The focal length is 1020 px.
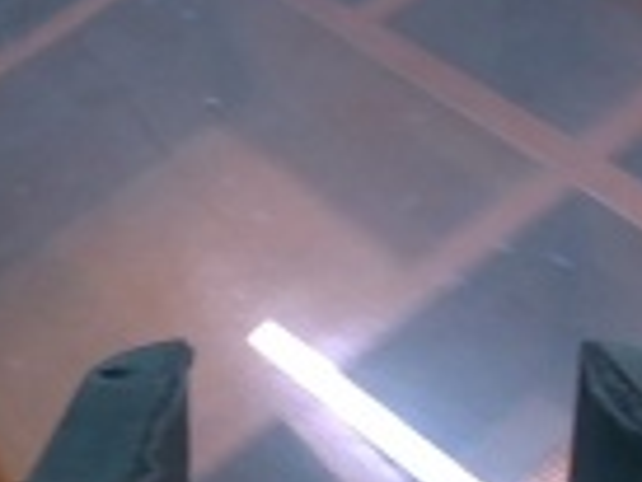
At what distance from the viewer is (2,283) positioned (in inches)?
7.99

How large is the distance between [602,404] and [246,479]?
83 millimetres

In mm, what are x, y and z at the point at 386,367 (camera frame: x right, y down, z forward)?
(11, 22, 172)

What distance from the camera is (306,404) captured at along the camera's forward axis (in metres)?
0.170

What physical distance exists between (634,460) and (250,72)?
0.163 m

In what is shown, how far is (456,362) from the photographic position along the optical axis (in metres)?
0.170

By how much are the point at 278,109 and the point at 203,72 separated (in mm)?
25

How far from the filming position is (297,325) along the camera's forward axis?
0.183 metres

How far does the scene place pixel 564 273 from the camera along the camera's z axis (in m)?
0.177

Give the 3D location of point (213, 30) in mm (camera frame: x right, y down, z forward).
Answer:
(-26, -49, 246)

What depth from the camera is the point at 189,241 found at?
20.3cm

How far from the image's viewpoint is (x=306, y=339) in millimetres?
180

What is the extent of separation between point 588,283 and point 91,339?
90mm

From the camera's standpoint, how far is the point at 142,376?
3.59 inches

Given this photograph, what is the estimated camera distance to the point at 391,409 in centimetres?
16.6

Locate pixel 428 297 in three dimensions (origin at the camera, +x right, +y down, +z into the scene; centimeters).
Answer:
(1.9, 1.0, 18.1)
